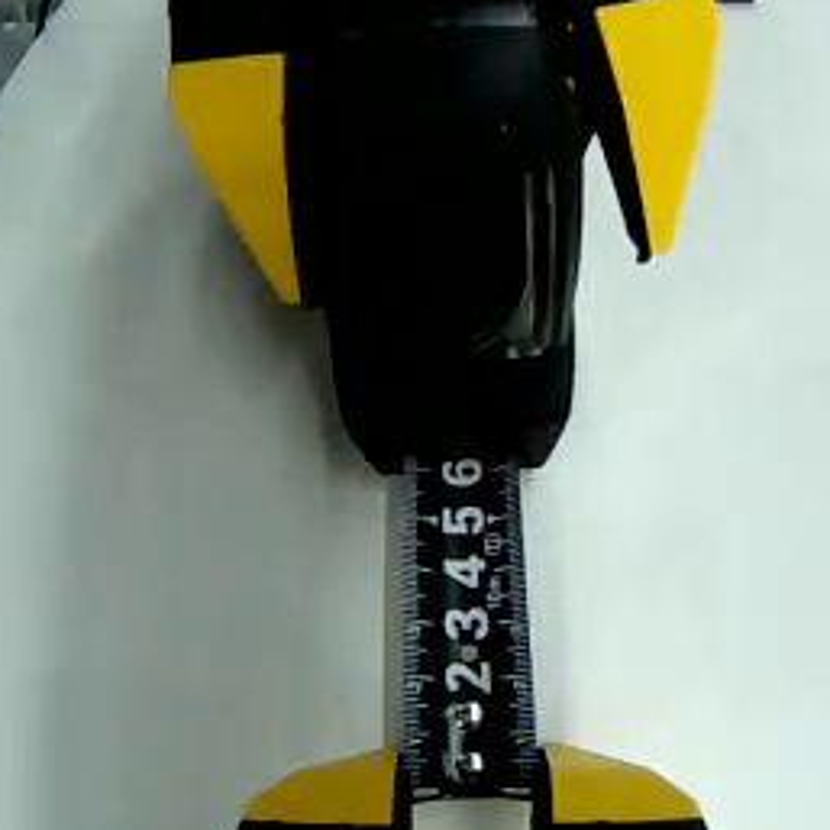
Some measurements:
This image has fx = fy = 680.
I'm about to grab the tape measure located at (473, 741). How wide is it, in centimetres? 2.2 centimetres
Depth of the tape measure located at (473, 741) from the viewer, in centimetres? 10.8 centimetres
